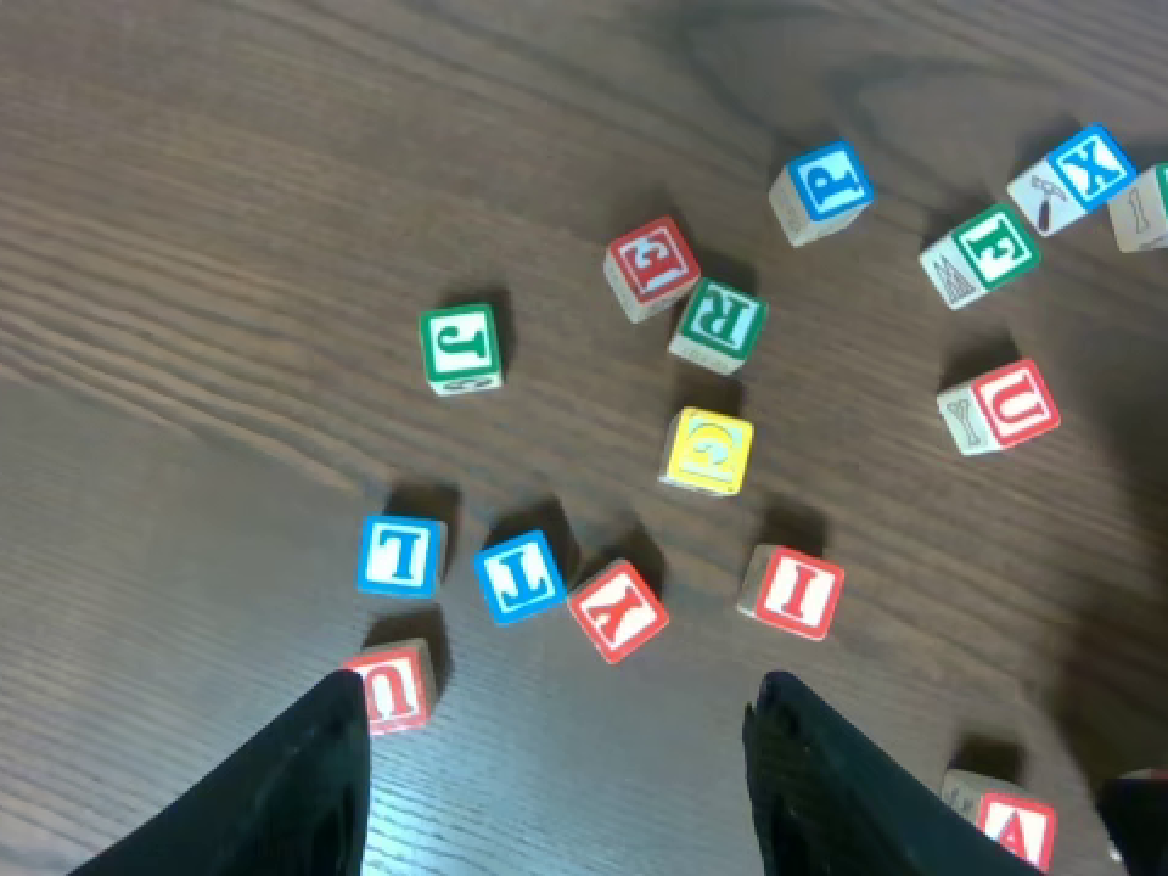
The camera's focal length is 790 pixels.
Let me know whether the yellow block at column 706, row 439 exceeds 5.4 centimetres in width. Return a boolean.
false

